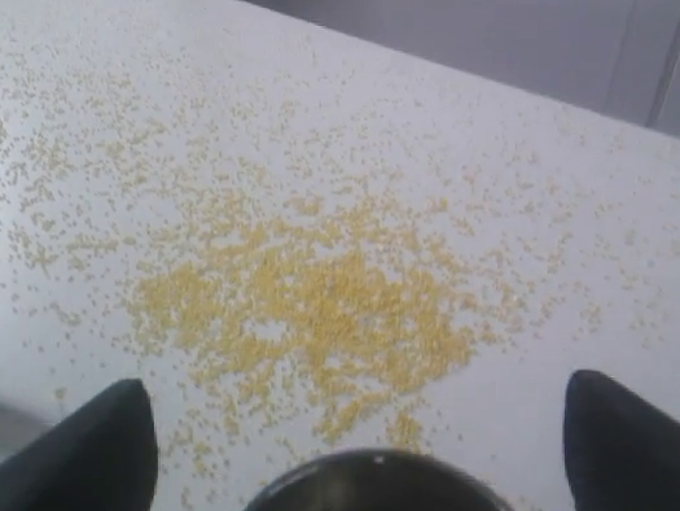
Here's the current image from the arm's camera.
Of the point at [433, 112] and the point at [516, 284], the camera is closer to the point at [516, 284].
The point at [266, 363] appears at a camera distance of 265 mm.
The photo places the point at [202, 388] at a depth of 255 mm.
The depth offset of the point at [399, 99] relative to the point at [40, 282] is 144 mm.
